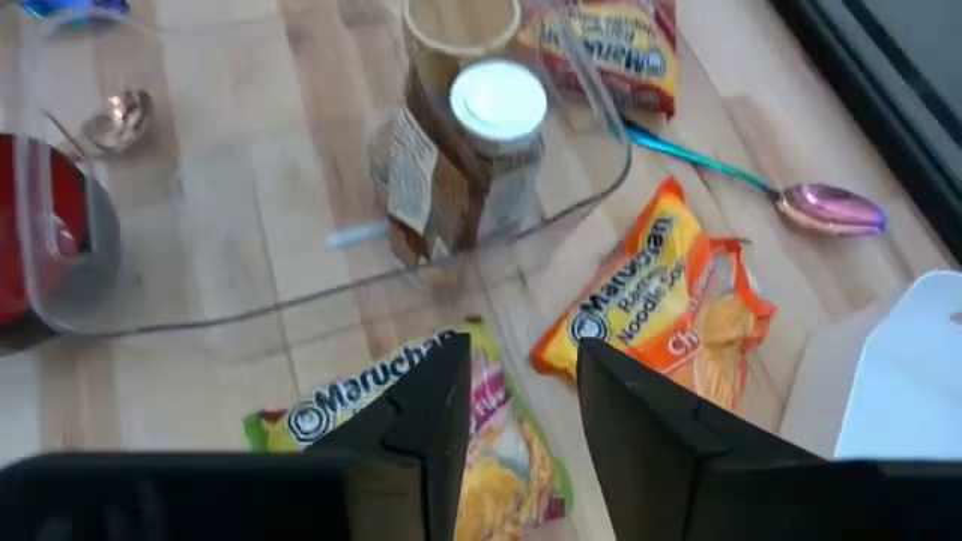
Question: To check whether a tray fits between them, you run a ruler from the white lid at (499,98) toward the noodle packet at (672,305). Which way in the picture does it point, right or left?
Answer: right

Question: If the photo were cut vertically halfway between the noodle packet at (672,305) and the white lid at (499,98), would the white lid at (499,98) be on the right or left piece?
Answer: left

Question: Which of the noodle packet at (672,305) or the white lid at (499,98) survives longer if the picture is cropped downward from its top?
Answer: the noodle packet

